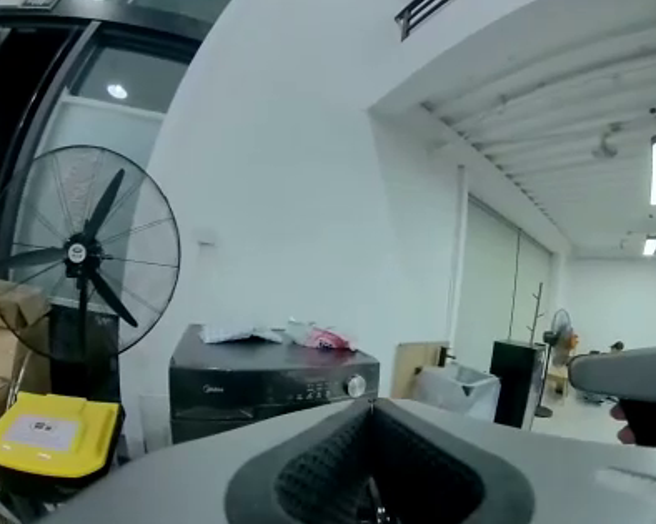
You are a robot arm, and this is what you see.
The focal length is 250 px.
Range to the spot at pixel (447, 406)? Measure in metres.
1.418 m

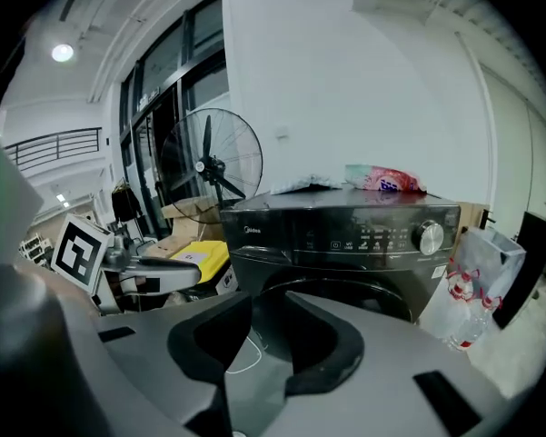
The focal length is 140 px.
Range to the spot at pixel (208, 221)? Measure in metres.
1.224 m

